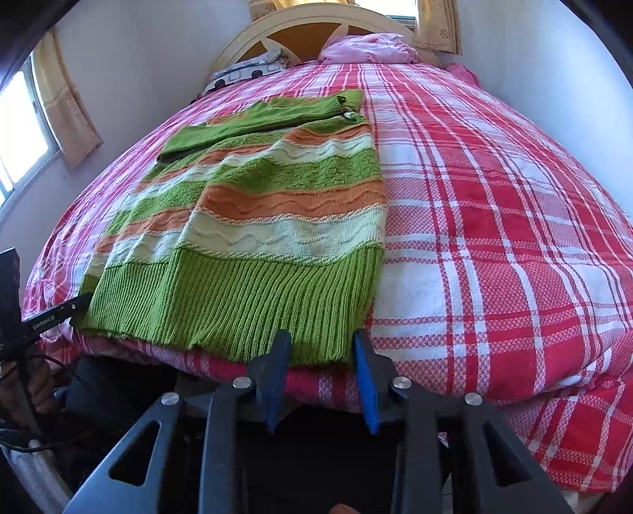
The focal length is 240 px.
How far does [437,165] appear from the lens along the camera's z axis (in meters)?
0.20

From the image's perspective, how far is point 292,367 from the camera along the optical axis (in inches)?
4.77

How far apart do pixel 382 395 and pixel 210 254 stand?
0.495 ft

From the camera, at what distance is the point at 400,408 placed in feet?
0.21

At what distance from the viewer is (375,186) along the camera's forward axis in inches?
7.14

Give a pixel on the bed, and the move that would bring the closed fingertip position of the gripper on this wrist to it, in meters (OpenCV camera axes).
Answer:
(495, 237), offset (0.127, -0.061, 0.012)

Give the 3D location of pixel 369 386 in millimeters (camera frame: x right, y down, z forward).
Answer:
(18, 41, 79)

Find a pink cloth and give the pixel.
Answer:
(368, 50)

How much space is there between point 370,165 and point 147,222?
251 millimetres

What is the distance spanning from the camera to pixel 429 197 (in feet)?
0.57

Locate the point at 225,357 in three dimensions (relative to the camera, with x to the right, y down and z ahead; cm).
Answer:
(-5.5, 5.1, 13.1)

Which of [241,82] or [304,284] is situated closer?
[304,284]

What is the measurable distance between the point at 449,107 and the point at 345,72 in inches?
23.90

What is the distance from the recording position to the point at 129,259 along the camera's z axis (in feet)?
0.64

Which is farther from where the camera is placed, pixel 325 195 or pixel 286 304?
pixel 325 195

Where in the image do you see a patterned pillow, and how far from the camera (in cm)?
[245,73], 114.1 cm

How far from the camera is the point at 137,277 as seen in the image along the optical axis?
0.18 m

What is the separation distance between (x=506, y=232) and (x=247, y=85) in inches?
50.10

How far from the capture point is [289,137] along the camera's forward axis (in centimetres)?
24.6

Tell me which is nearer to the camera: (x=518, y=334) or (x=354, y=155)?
(x=518, y=334)
